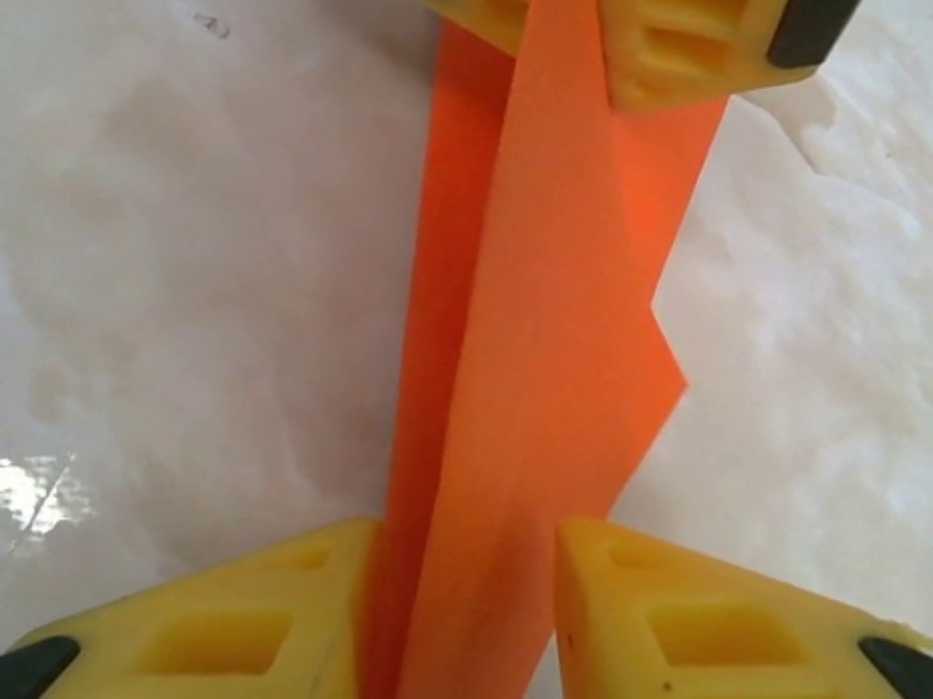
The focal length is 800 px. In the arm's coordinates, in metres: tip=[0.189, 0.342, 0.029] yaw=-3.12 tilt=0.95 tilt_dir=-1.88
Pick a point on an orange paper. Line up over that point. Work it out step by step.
Orange paper: pixel (541, 383)
Where the gripper would land: (468, 556)
Offset right in the picture: about 0.009 m
Offset up in the picture: about 0.021 m
Picture right, in the arm's axes = (cos(yaw), sin(yaw)) = (cos(-3.12), sin(-3.12)) = (-1.000, -0.022)
Picture up, in the arm's axes = (-sin(yaw), cos(yaw)) = (0.022, -1.000)
Move = offset right * picture right + offset up * picture up = 0.009 * (-1.000, -0.022) + 0.021 * (0.022, -1.000) = (-0.009, -0.021) m
Target = tip + move = (0.189, 0.342) + (-0.009, -0.021) = (0.180, 0.321) m
Distance to move = sqrt((-0.009)^2 + (-0.021)^2) = 0.023 m
Lined up already (within 0.02 m)? 0.023 >= 0.02, so no
